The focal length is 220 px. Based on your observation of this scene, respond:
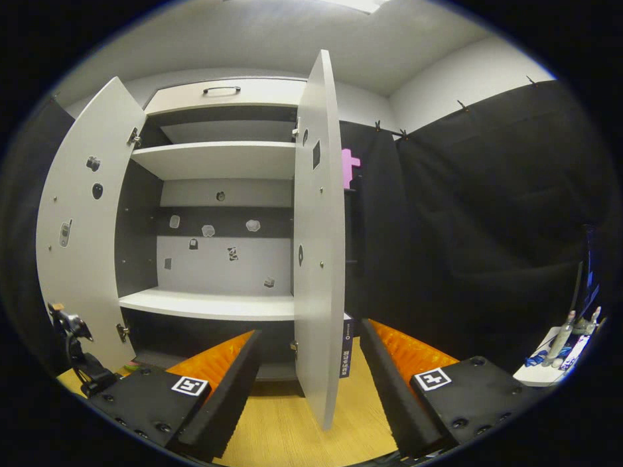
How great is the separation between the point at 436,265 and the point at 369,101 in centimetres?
180.1

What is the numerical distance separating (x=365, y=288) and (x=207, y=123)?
1024mm

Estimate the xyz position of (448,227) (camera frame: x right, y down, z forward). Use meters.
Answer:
(0.691, -0.036, 0.908)

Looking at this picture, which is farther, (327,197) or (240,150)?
(240,150)

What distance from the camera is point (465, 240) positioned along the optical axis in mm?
823

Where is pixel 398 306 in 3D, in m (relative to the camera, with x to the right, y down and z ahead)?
(0.475, 0.447, 1.021)

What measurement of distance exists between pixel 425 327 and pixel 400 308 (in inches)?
7.97

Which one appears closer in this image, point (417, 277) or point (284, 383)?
point (284, 383)

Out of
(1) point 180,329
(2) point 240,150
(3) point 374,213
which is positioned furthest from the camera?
(3) point 374,213

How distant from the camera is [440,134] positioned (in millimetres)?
900

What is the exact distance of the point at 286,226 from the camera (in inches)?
28.40

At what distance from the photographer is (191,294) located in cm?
55.8

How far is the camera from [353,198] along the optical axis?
3.303 feet

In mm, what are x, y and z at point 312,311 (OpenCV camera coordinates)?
(2, 129, 290)

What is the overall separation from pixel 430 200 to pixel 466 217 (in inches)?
9.41

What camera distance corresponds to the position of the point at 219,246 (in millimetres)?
663

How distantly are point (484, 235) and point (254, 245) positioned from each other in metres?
0.978

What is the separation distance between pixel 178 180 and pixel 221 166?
0.229m

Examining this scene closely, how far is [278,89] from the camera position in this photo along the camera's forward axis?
0.476 m

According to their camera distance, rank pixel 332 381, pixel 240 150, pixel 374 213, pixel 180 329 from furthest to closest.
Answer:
pixel 374 213, pixel 180 329, pixel 240 150, pixel 332 381

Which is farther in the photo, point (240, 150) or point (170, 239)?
point (170, 239)

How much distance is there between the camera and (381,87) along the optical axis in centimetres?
165.7

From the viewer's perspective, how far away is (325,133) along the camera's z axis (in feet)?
0.806
